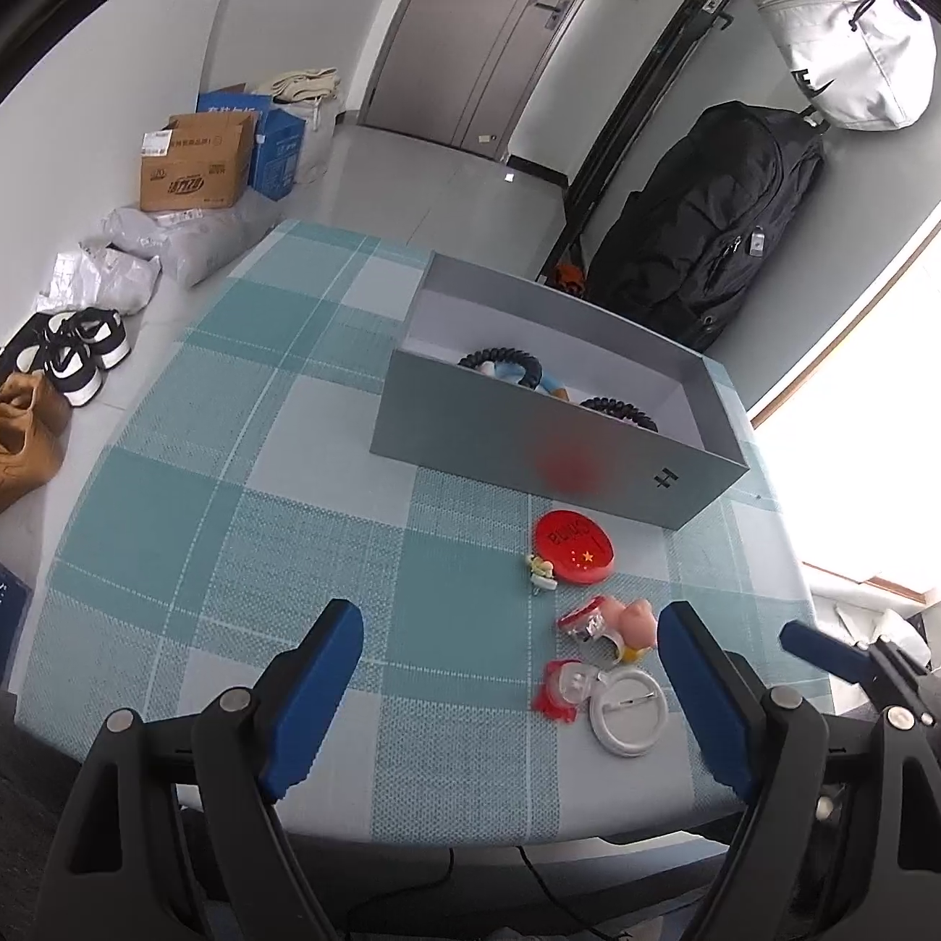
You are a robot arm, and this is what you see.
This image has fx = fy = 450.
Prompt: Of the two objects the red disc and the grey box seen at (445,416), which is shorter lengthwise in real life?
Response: the red disc

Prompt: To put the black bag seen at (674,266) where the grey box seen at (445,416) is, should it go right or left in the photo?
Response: left

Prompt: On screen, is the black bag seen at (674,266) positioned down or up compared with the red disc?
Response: up

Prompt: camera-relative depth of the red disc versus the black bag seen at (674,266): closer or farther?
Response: closer

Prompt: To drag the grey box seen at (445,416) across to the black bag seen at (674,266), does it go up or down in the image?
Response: up

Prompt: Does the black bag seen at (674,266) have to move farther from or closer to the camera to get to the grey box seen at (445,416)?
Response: closer

